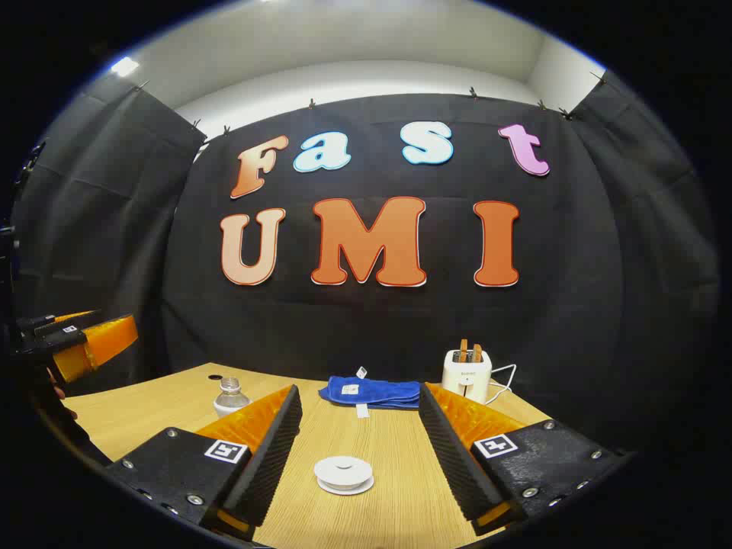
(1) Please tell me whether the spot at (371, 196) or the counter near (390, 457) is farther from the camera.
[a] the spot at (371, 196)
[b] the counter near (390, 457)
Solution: a
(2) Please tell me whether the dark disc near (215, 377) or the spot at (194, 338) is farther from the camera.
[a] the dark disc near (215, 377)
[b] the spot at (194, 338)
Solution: b
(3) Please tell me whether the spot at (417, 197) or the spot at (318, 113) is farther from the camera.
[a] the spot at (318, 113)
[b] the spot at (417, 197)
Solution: a
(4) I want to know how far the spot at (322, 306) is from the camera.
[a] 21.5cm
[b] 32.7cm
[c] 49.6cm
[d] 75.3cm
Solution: d
